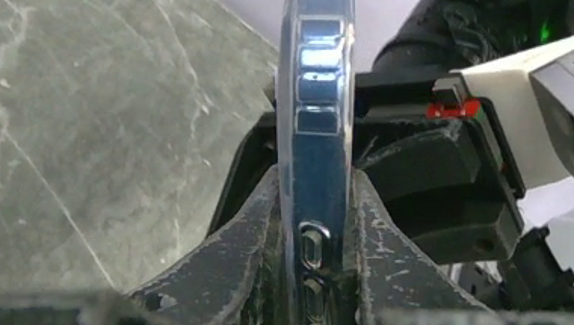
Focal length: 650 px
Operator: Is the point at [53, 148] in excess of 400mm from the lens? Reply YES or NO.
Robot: YES
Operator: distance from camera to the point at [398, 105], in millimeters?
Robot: 240
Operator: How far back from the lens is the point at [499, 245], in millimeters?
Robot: 236
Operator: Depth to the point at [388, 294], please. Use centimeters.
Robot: 8.0
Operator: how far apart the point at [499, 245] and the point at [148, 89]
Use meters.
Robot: 0.491
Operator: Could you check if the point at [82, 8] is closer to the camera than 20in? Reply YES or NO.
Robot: NO
